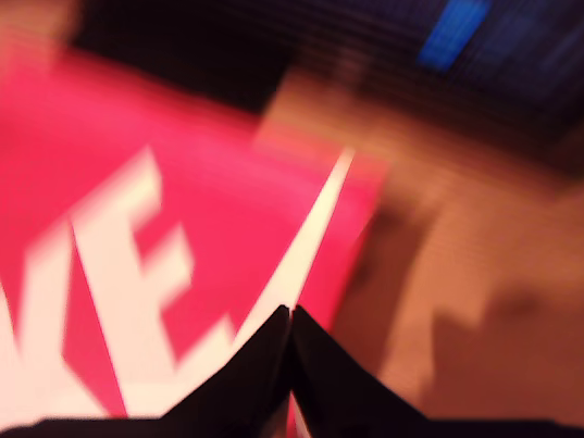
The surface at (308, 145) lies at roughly 37.4 cm from the camera.
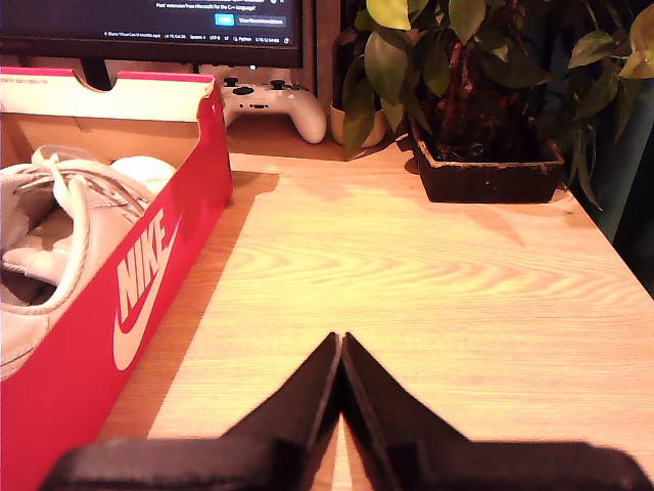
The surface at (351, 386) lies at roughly 10.3 cm from the camera.
